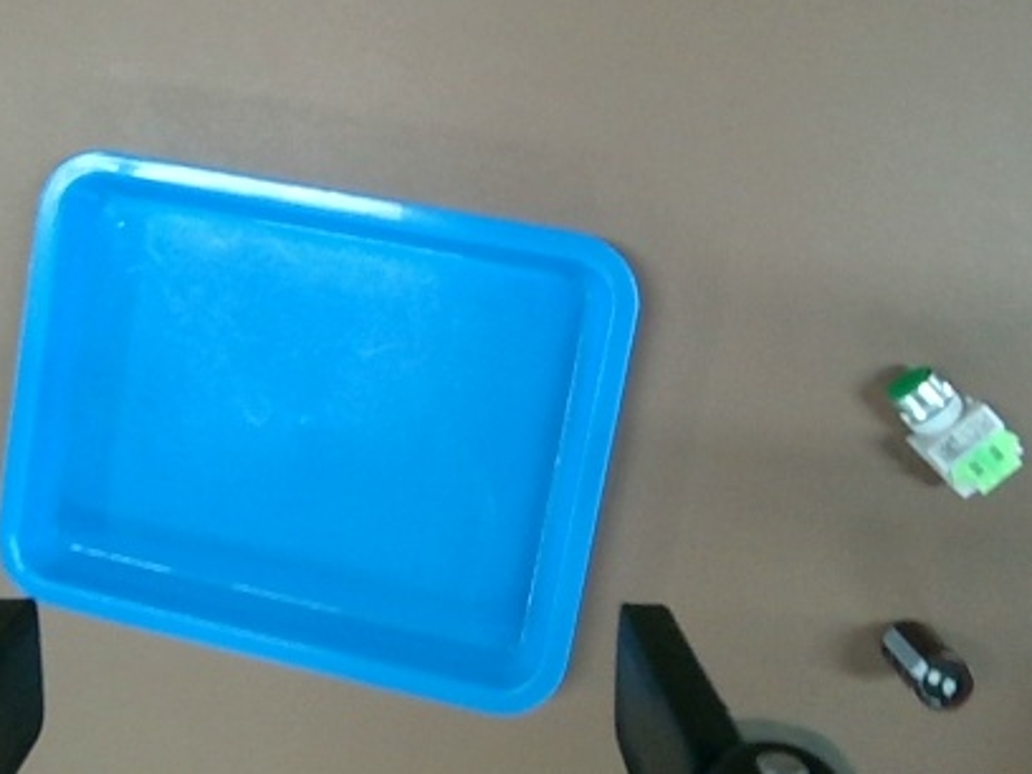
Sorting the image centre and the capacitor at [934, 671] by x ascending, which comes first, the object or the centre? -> the centre
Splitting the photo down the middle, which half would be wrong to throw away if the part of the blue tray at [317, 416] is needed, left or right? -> left
